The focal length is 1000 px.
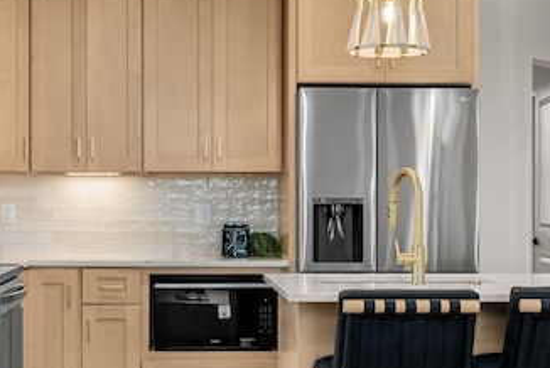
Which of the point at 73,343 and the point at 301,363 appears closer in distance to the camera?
the point at 301,363

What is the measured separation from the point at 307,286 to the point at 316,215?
167 cm

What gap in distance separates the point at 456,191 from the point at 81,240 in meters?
2.11

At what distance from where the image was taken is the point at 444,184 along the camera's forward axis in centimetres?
513

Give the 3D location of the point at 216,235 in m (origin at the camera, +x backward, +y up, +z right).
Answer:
(-5.75, -0.30, -0.34)

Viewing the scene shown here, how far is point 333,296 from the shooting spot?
3146mm

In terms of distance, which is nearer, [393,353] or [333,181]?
[393,353]

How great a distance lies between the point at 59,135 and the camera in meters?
5.30

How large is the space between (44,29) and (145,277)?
1.45 m

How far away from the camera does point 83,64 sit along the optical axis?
17.5ft

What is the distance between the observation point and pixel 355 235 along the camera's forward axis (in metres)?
5.10

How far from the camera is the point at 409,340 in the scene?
9.71 feet

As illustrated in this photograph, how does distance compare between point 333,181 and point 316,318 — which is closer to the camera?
point 316,318

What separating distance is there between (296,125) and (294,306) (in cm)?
186

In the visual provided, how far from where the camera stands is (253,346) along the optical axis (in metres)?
5.20

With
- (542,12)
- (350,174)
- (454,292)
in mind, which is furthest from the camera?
(542,12)

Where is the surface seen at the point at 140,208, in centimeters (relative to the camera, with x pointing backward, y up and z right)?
(-573, -14, -77)

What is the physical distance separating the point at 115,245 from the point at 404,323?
3042 millimetres

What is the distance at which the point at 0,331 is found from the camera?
4.04 meters

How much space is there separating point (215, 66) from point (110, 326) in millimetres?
1489

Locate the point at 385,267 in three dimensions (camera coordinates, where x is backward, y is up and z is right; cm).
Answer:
(-510, -42, 55)

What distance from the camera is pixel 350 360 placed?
9.68 feet

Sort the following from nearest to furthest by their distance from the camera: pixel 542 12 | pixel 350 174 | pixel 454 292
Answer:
pixel 454 292
pixel 350 174
pixel 542 12
